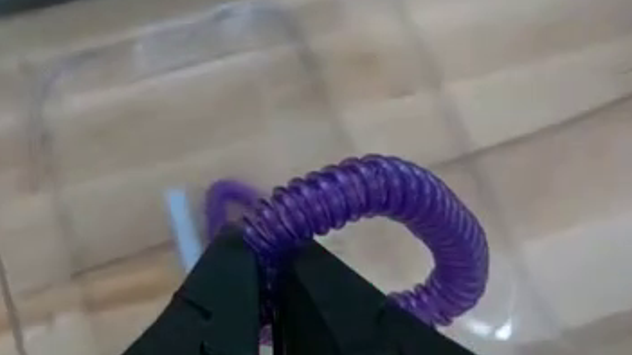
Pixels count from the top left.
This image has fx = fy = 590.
* **distance between the purple spring keychain located at (460, 240) and point (229, 130) (cm):** 19.5
* **point (265, 4) camera range (cm):** 31.1
* **depth to the purple spring keychain located at (460, 240) (cm):** 11.2
